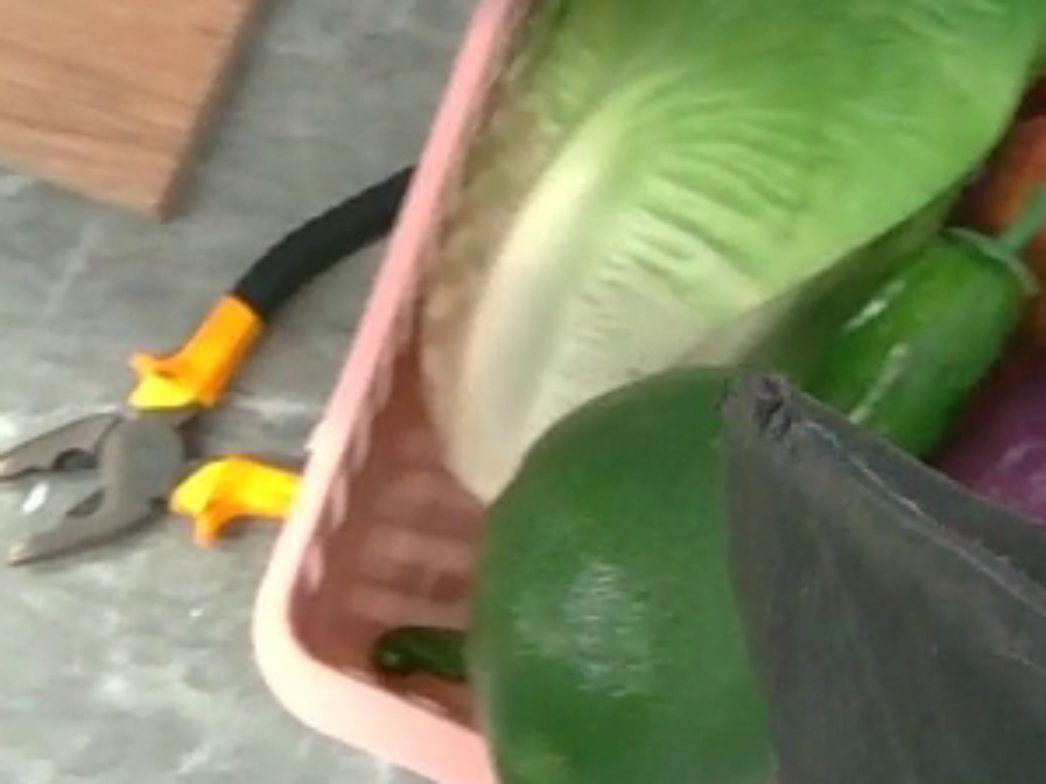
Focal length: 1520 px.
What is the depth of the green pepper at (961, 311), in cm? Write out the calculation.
True size: about 2.6 cm
Edges: (901, 270), (1010, 345)
Size in the image = sqrt((1010 - 901)^2 + (345 - 270)^2) = 132 px
Distance = focal length * true size / size in the image = 1520 * 2.6 / 132 = 29.9 cm
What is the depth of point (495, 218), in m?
0.32
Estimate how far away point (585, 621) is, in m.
0.25
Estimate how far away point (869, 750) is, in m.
0.11
